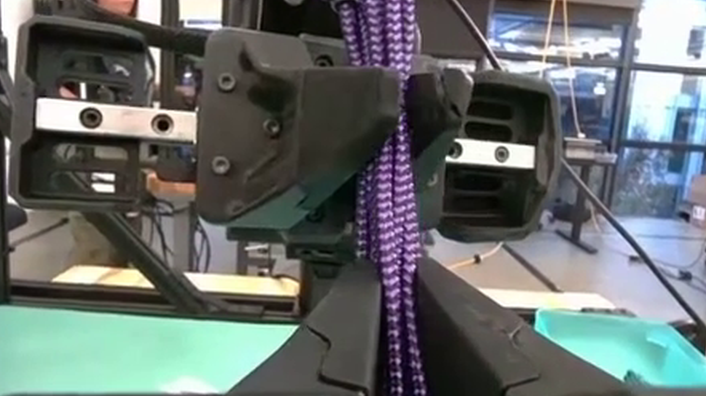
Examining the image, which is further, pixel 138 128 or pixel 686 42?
pixel 686 42

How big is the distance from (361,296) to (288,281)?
23.58 inches

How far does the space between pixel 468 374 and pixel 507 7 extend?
14.778ft

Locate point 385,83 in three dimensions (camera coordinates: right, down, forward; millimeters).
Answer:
(7, -23, 104)

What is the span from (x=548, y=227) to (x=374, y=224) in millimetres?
4795

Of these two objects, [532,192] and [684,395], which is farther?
[532,192]

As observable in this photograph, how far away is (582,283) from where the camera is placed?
10.454 feet

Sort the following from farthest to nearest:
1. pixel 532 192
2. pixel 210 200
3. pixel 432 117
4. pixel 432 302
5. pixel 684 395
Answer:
pixel 532 192 → pixel 210 200 → pixel 432 117 → pixel 432 302 → pixel 684 395

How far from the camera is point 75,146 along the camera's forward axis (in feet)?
0.536

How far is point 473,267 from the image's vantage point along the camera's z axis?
3.426 metres

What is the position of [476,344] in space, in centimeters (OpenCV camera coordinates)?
(1.7, 2.0, 7.0)

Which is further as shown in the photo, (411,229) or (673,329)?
(673,329)

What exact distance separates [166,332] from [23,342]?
126mm

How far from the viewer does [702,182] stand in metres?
4.421

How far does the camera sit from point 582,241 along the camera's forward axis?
4.128 metres

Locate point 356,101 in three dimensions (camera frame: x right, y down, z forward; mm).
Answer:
(1, -20, 109)

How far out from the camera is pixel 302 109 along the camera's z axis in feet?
0.399

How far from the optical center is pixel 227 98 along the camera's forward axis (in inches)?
6.07

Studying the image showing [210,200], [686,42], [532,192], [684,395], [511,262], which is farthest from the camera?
[686,42]

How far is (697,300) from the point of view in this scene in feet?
9.982

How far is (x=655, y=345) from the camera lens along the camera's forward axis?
19.14 inches

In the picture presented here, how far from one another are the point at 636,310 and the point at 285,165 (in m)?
3.154

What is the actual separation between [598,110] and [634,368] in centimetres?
432.7
